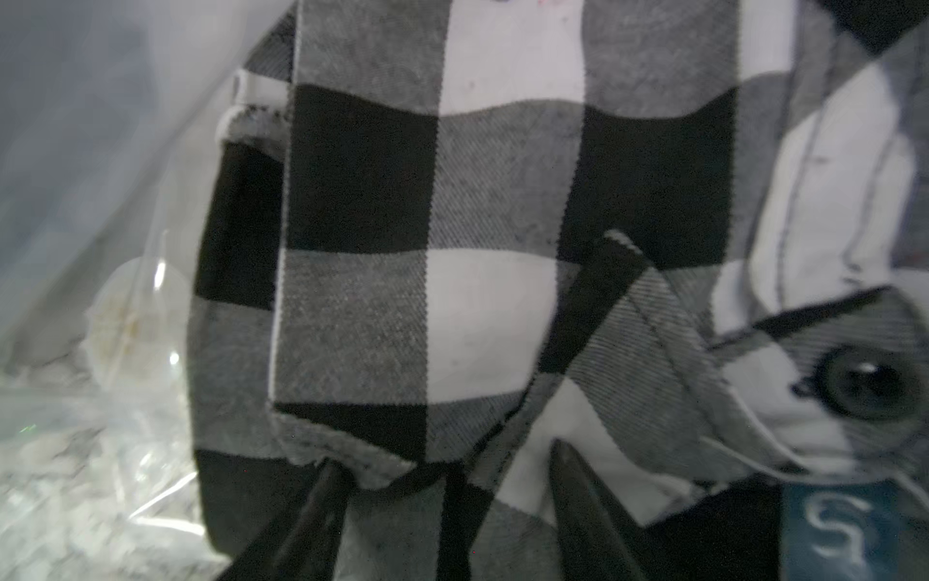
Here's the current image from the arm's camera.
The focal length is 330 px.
Is the cloth at <562, 219> left or right of the robot hand?
Right
I want to know how far the cloth at <562, 219> is from the camera.
Approx. 9.7 cm
How much should the hand move up or down, in its own frame, to line up with the cloth at <562, 219>?
Up 6.0 cm
